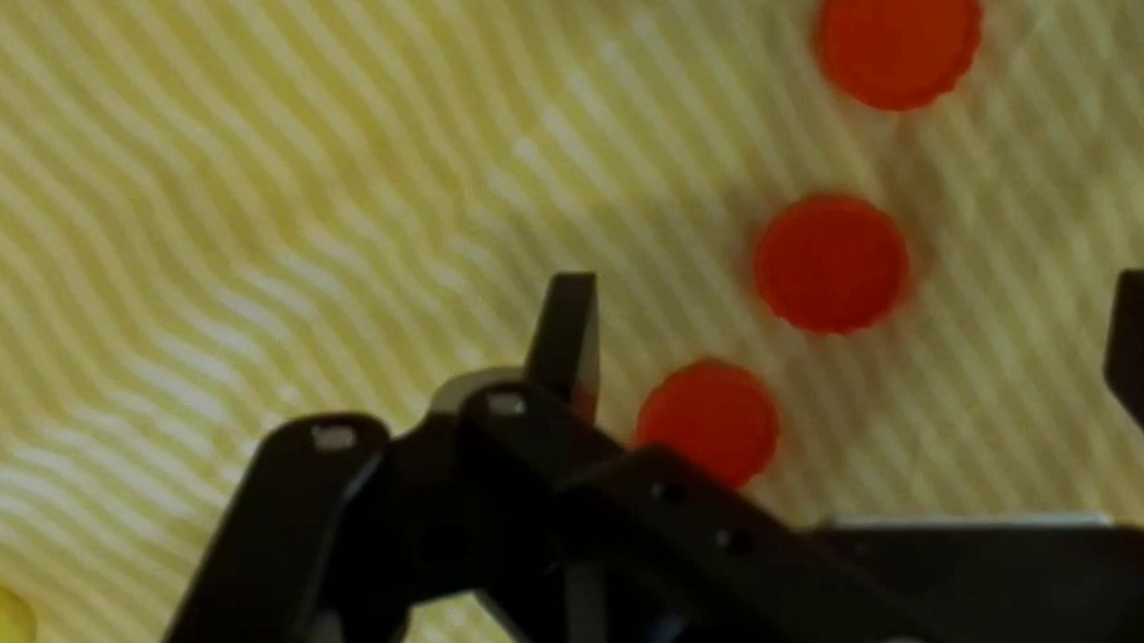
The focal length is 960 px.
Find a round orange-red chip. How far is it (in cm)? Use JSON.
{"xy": [900, 30], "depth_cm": 17.9}
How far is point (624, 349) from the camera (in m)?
0.199
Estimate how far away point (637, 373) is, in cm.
20.1
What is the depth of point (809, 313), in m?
0.196
